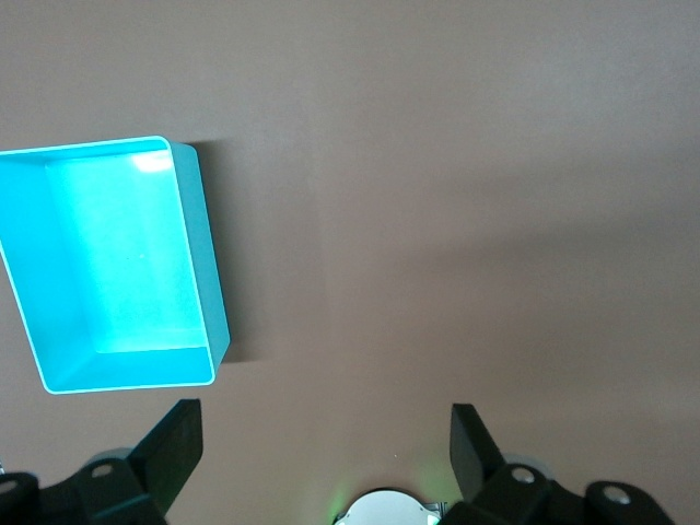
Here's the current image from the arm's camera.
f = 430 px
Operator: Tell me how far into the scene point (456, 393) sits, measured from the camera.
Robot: About 671 mm
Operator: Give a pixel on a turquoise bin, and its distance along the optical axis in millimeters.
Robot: (208, 263), 583 mm
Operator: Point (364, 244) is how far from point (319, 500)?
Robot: About 462 mm
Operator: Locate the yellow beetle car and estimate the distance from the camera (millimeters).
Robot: Not visible
